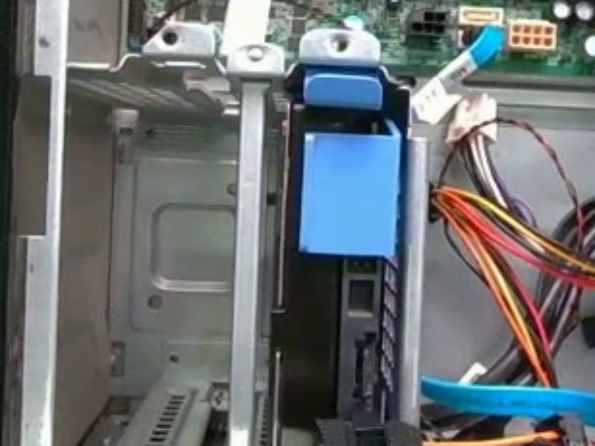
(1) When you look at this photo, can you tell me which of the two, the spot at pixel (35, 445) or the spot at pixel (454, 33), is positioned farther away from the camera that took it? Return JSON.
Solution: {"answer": "spot at pixel (454, 33)"}
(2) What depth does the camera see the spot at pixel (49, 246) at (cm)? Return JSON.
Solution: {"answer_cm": 15.5}
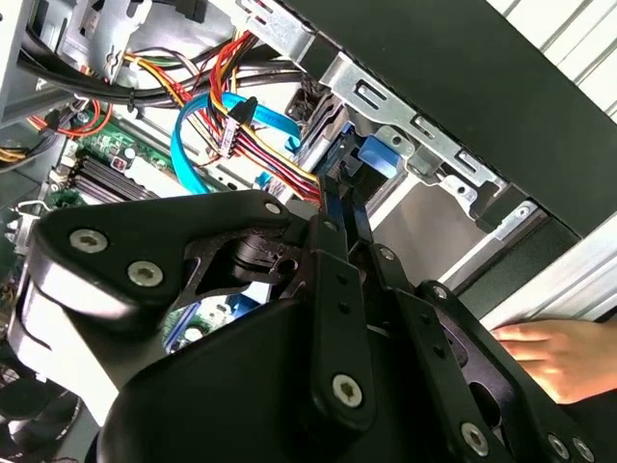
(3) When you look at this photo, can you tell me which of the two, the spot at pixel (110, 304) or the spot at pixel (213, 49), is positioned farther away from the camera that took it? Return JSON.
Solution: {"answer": "spot at pixel (213, 49)"}
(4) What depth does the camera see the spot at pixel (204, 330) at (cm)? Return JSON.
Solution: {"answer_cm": 39.9}
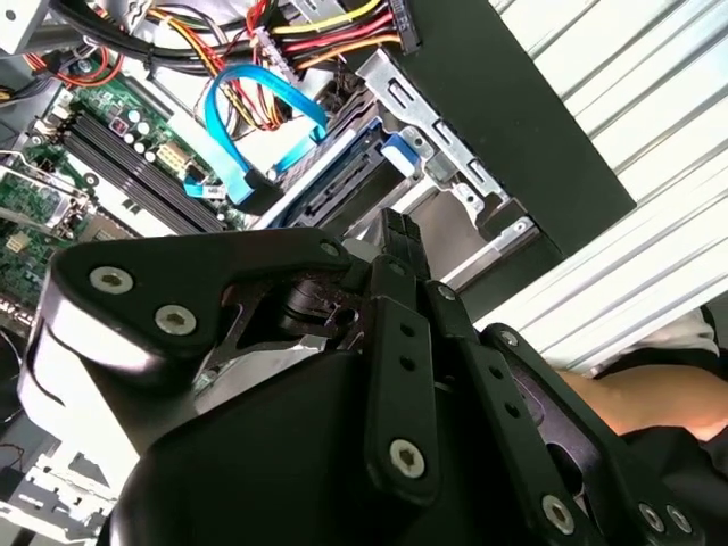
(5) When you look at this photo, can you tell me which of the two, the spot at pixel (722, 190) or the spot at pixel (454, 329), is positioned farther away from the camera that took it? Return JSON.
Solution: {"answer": "spot at pixel (722, 190)"}
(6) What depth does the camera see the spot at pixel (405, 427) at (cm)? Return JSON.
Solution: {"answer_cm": 7.0}
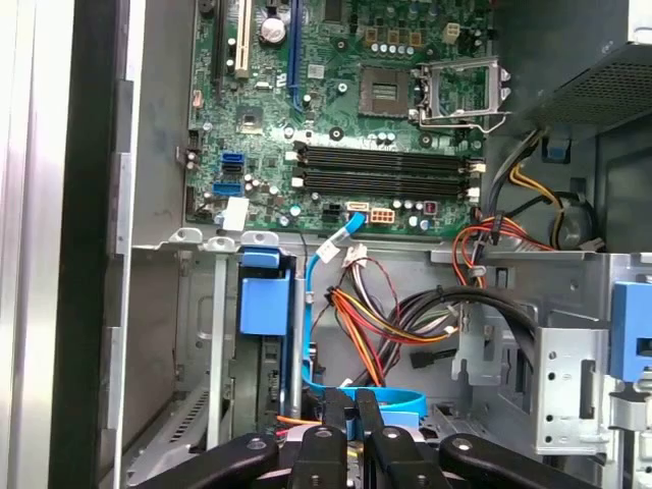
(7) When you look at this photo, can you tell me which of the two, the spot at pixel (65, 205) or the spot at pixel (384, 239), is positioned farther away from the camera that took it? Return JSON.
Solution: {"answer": "spot at pixel (384, 239)"}
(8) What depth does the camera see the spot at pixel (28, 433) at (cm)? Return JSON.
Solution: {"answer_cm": 33.1}
